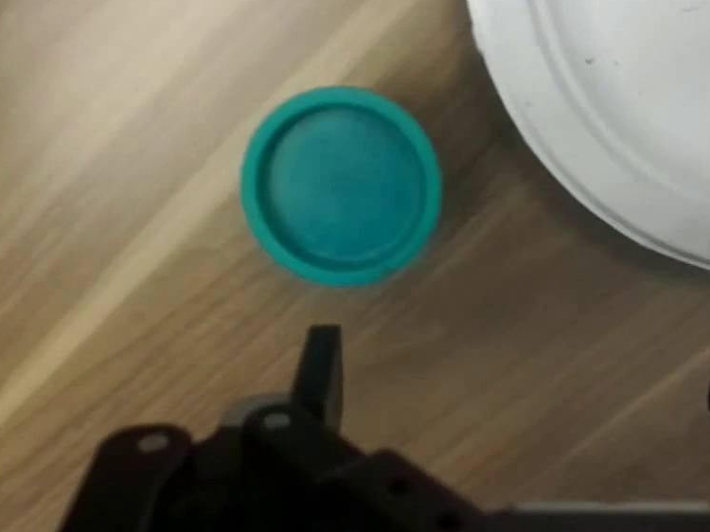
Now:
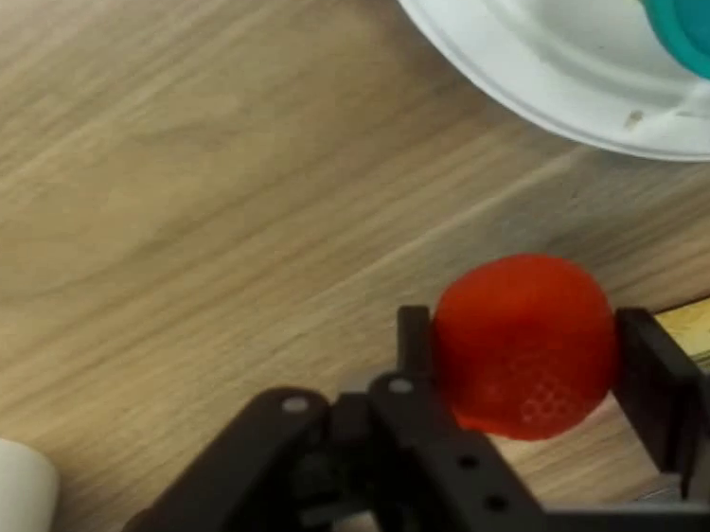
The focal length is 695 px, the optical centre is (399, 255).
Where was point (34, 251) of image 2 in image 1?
hidden
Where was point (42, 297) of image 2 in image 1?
hidden
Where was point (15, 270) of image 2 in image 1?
hidden
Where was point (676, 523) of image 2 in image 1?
on the gripper
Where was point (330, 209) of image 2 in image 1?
[528, 407]
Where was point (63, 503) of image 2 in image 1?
out of view
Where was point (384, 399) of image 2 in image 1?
on the gripper
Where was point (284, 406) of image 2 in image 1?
on the gripper
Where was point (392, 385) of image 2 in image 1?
on the gripper
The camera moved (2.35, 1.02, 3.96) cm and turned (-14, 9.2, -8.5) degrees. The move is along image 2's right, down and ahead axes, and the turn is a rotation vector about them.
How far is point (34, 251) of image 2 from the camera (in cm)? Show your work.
Match in image 1: hidden, so can't triangulate
Depth by eye ~ 22.5 cm
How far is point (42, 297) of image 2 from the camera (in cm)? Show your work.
Match in image 1: hidden, so can't triangulate
Depth by eye ~ 23.4 cm
